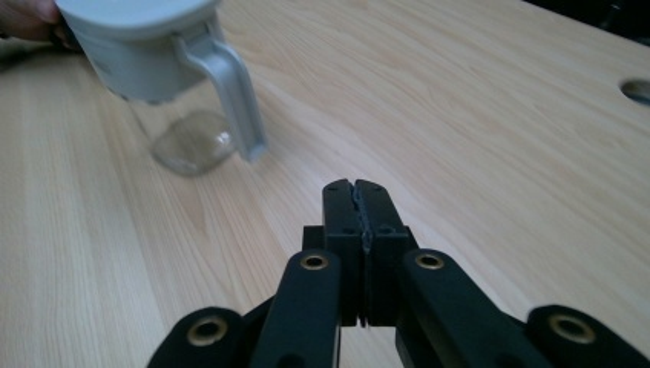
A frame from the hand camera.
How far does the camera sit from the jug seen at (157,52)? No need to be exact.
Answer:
18 cm.
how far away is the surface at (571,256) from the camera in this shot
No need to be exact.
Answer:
20 cm.
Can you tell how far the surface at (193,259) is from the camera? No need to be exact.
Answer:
21 cm.
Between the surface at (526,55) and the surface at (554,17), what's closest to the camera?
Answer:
The surface at (526,55).
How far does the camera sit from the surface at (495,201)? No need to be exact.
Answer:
23 cm.
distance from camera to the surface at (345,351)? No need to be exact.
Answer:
17 cm.
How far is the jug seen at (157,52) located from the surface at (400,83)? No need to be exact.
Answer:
22 cm.
